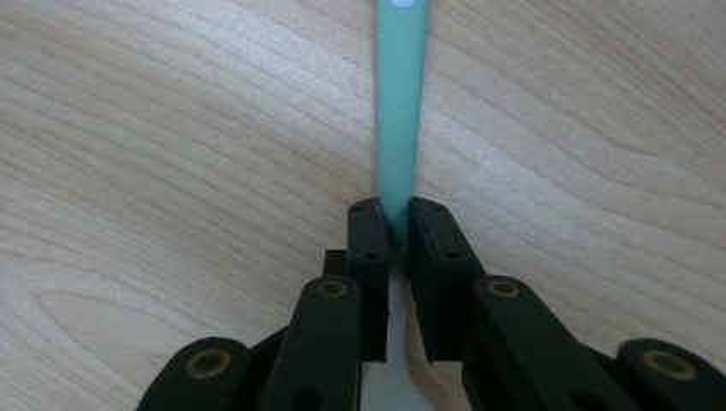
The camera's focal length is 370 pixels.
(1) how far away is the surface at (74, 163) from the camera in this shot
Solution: 10.9 cm
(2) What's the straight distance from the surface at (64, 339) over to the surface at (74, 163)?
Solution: 5.5 cm
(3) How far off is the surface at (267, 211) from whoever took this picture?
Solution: 11.0 cm
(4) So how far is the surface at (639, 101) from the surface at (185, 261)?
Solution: 14.2 cm
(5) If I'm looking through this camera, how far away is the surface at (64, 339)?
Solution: 11.4 cm
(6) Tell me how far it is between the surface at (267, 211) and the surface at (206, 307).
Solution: 3.5 cm
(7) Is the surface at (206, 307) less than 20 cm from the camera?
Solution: Yes
